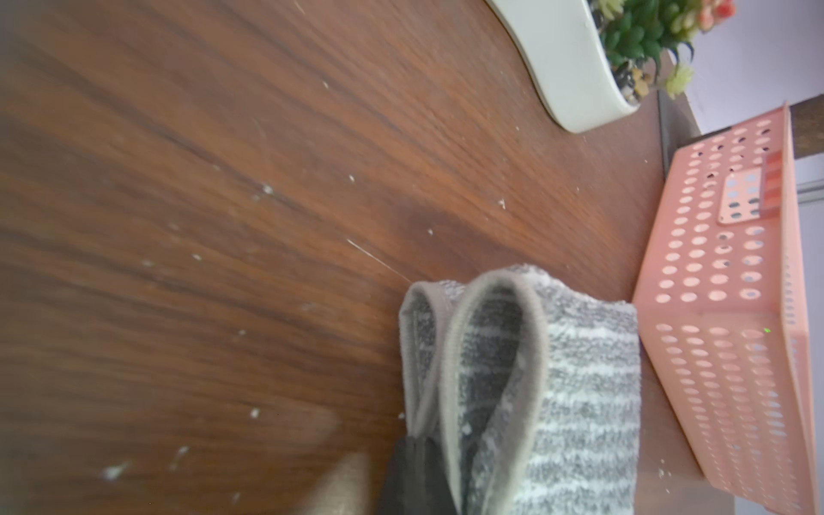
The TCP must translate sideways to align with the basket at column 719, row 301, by 20.9 cm to the right.
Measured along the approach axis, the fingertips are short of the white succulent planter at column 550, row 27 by 13.4 cm.
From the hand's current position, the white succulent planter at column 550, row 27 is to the right.
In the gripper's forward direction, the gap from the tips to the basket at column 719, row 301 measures 10.6 cm.
